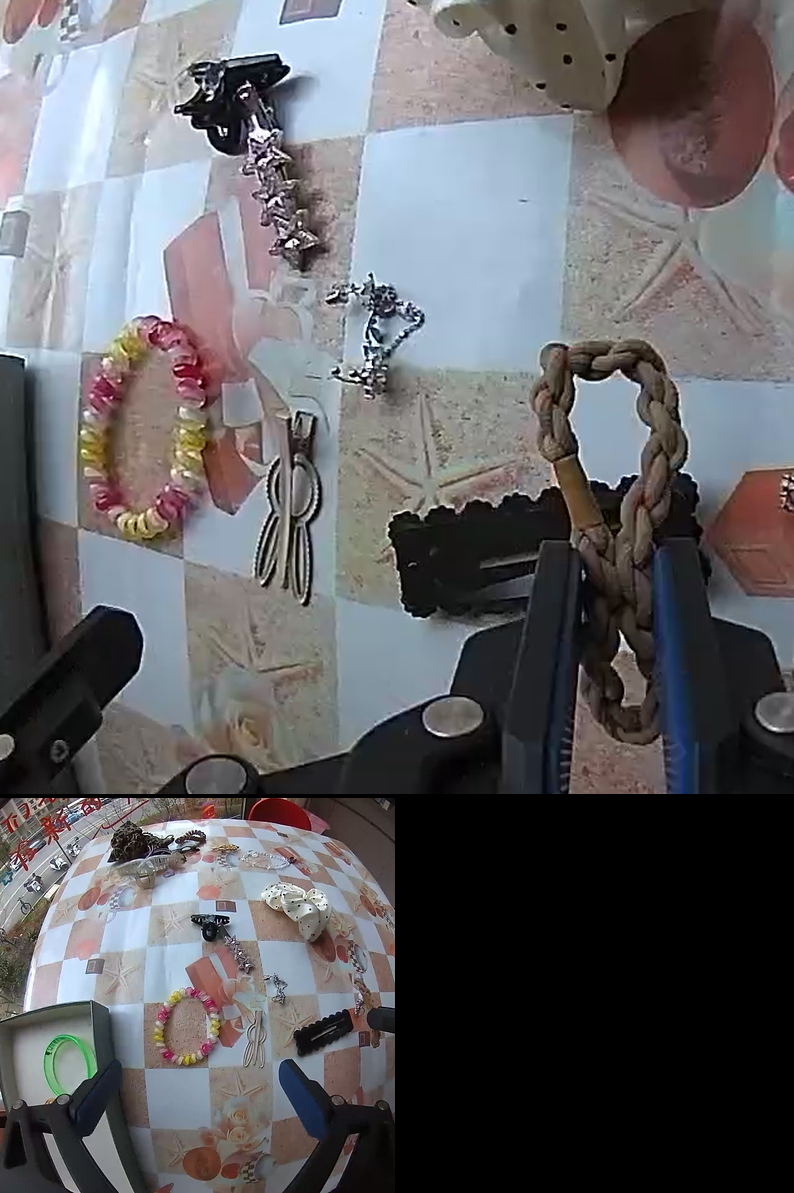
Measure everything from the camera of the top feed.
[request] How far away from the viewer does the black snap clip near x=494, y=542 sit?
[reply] 18.8 centimeters
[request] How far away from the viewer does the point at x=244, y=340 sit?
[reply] 24.1 centimeters
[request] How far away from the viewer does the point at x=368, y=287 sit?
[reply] 21.1 centimeters
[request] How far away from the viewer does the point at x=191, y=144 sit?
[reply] 26.0 centimeters
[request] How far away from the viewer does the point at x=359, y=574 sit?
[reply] 21.6 centimeters
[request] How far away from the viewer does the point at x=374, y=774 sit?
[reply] 6.9 centimeters
